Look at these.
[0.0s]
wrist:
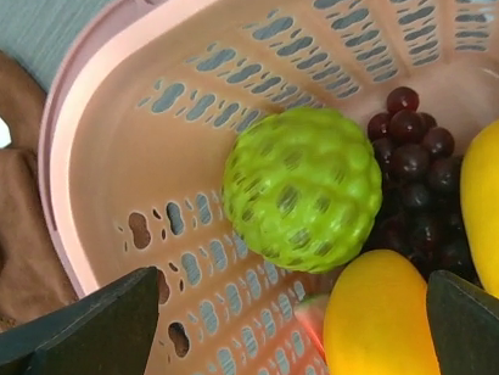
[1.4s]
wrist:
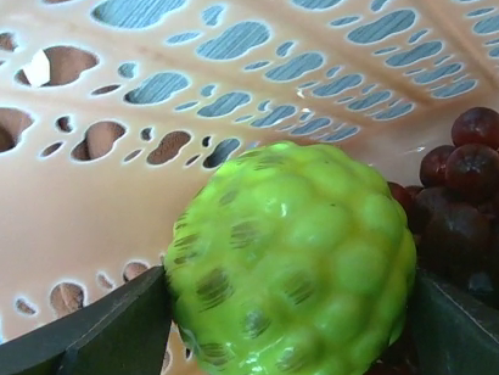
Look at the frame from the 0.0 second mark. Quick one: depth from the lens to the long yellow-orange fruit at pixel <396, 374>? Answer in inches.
About 7.4 inches.
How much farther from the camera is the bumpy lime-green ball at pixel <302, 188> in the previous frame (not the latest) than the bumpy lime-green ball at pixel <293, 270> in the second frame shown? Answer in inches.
3.3 inches.
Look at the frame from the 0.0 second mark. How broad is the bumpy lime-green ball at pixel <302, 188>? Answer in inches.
About 2.8 inches.
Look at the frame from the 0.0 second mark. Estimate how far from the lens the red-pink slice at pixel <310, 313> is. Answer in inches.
About 9.4 inches.
